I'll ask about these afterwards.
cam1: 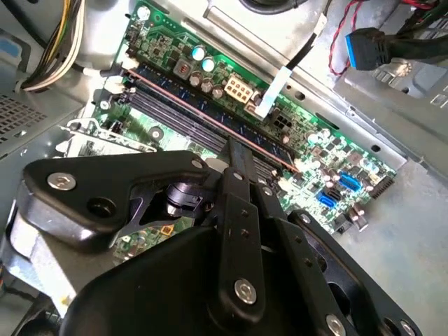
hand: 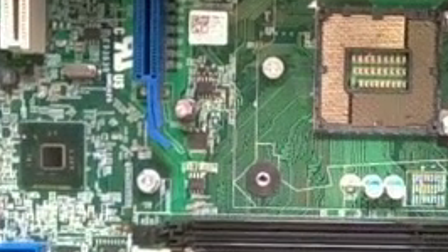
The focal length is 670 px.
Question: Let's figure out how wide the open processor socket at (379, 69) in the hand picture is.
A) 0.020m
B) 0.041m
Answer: B

